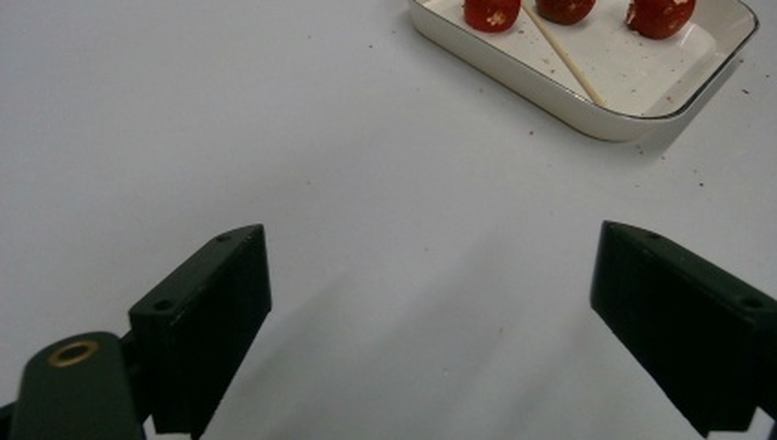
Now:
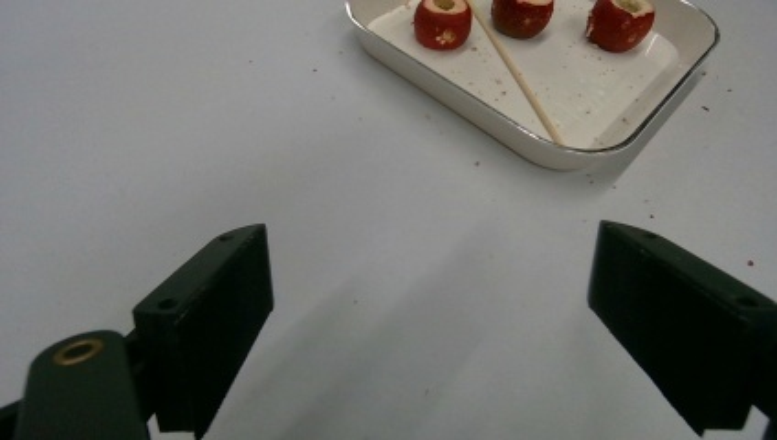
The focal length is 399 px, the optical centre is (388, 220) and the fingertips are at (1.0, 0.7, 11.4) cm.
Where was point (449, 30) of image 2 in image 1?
[500, 11]
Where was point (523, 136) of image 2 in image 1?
[575, 102]
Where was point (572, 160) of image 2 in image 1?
[623, 129]
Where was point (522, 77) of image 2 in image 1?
[568, 57]
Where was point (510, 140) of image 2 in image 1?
[562, 110]
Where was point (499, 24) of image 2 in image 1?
[544, 10]
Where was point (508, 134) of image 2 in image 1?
[560, 103]
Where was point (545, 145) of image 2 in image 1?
[596, 111]
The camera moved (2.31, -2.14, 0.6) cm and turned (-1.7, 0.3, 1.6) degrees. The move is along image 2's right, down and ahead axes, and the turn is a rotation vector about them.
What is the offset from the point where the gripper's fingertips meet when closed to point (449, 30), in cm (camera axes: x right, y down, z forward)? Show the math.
Match in image 1: (500, 11)
Lens distortion: small
Without the rotation = (500, 11) rotated by (1.7, -0.3, -1.6) degrees = (493, -7)
Shift in x = 493 - 449 = 44 px
Pixels from centre = 493 - 388 = 105 px
Depth = (focal length * move right - pixels from centre * move ahead) / shift = (399 * 2.31 - 105 * 0.6) / 44 = (921.69 - 63) / 44 = 858.69 / 44 = 19.5 cm
Right of the camera = (x - centre x) * depth / focal length = (449 - 388) * 19.5 / 399 = 3.0 cm
Down from the camera = (y - centre y) * depth / focal length = (30 - 220) * 19.5 / 399 = -9.3 cm
From the fingertips = (right, down, depth) - fingertips = (3.0, -9.3, 19.5) - (1.0, 0.7, 11.4) = (2.0, -10.0, 8.1) cm
Is that point where the fingertips would close? no
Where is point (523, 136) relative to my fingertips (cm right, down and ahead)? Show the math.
Match in image 1: (575, 102)
Lens distortion: small
Without the rotation = (575, 102) rotated by (1.7, -0.3, -1.6) degrees = (571, 84)
Shift in y = 84 - 136 = -52 px
Pixels from centre = 84 - 220 = -136 px
Depth = (focal length * move down - pixels from centre * move ahead) / shift = (399 * (-2.14) - (-136) * 0.6) / (-52) = (-853.86 - (-81.6)) / (-52) = -772.26 / (-52) = 14.9 cm
Right of the camera = (x - centre x) * depth / focal length = (523 - 388) * 14.9 / 399 = 5.0 cm
Down from the camera = (y - centre y) * depth / focal length = (136 - 220) * 14.9 / 399 = -3.1 cm
From the fingertips = (right, down, depth) - fingertips = (5.0, -3.1, 14.9) - (1.0, 0.7, 11.4) = (4.0, -3.8, 3.5) cm
Is that point where the fingertips would close? no
